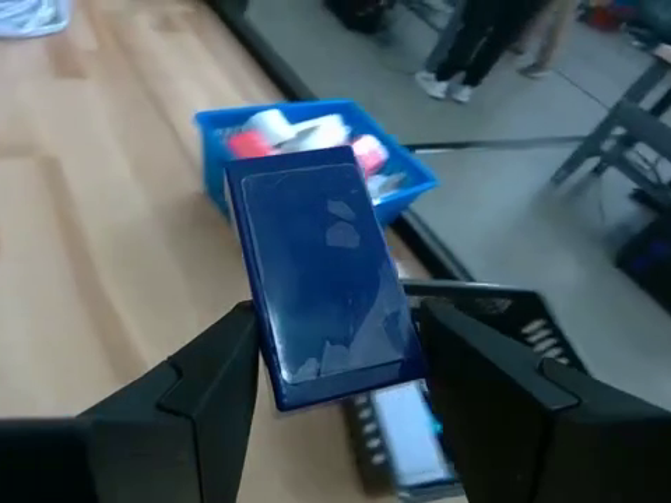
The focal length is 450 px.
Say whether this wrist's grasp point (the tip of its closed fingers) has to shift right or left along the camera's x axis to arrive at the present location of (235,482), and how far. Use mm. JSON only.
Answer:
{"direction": "left", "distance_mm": 22}

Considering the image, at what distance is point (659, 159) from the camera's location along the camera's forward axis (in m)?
2.633

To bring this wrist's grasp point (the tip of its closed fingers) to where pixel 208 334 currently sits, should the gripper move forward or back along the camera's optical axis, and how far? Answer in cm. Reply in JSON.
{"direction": "back", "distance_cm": 2.4}

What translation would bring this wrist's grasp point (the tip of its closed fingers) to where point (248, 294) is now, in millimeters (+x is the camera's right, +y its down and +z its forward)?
(-58, 8, 173)

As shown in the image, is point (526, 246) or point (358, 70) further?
point (358, 70)

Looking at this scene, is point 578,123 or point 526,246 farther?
point 578,123

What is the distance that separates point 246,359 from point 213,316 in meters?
0.184

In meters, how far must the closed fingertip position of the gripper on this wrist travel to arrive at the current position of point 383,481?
0.147

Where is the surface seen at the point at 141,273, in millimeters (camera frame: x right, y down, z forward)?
(-114, 13, 262)

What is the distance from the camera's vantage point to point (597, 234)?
2465mm

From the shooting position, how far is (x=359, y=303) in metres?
0.101

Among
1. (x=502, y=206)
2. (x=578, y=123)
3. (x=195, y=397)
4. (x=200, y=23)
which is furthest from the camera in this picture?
(x=578, y=123)

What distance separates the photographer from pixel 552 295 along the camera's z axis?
6.352 feet

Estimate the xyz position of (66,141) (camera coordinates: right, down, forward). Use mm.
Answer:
(-191, -78, 310)

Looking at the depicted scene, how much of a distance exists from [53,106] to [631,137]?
299.0 centimetres

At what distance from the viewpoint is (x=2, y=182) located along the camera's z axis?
0.266m

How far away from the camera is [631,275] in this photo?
2270 mm

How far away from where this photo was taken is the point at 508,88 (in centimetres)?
361.6

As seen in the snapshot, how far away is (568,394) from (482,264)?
1912 millimetres

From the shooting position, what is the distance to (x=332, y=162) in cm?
11.4

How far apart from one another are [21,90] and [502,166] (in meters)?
2.605

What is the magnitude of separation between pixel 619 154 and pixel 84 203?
3051 millimetres

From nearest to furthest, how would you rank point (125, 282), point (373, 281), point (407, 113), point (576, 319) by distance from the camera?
point (373, 281), point (125, 282), point (576, 319), point (407, 113)

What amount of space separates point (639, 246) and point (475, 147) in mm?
967

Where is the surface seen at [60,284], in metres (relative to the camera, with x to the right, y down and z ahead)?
(-0.149, 0.018, 0.237)

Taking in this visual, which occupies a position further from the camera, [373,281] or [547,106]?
[547,106]

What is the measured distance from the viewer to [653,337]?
2.011 meters
